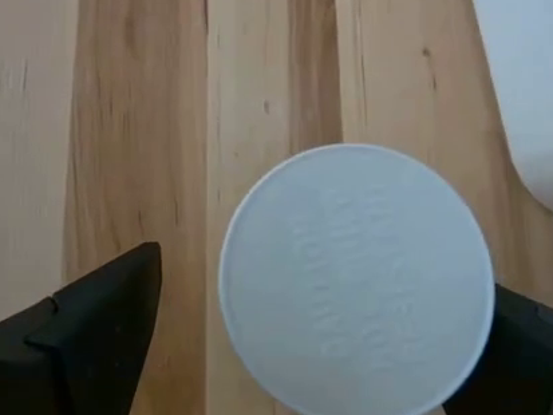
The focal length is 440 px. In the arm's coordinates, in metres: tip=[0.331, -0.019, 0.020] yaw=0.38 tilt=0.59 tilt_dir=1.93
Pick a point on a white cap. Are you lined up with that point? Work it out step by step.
White cap: at (358, 285)
Spot straight below the gripper: (286, 268)
Offset right in the image ≈ 0.009 m
Offset up in the image ≈ -0.006 m
Image right, in the arm's axes = (cos(yaw), sin(yaw)) = (cos(0.38), sin(0.38)) = (0.929, 0.371)
Image up, in the arm's axes = (-sin(yaw), cos(yaw)) = (-0.371, 0.929)
Move = offset right × image right + offset up × image up = 0.009 × (0.929, 0.371) + (-0.006) × (-0.371, 0.929) = (0.011, -0.002) m
New position = tip + move = (0.331, -0.019) + (0.011, -0.002) = (0.342, -0.021) m
Distance to move = √(0.011² + (-0.002)²) = 0.011 m
Lined up (within 0.02 m)? 0.011 < 0.02, so yes
